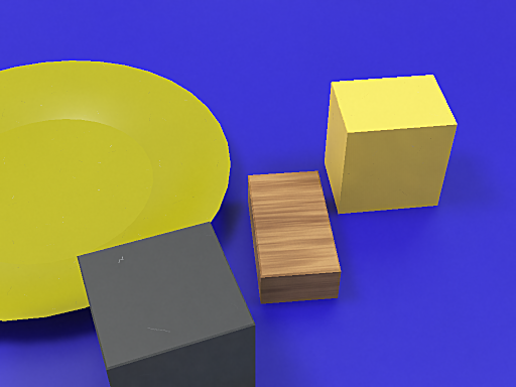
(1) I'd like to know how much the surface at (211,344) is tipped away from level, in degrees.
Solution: 89
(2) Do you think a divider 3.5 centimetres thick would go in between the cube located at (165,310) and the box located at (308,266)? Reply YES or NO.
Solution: NO
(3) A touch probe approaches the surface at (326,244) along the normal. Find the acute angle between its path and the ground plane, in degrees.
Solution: 90
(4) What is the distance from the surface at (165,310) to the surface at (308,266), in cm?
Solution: 8.8
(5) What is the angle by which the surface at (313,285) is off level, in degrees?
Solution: 90
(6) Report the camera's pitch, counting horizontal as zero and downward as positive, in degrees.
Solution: 45
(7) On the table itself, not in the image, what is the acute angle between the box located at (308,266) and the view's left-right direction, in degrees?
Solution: 84
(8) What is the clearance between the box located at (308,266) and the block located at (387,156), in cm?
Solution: 1.0
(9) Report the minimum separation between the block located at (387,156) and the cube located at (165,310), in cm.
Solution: 8.8
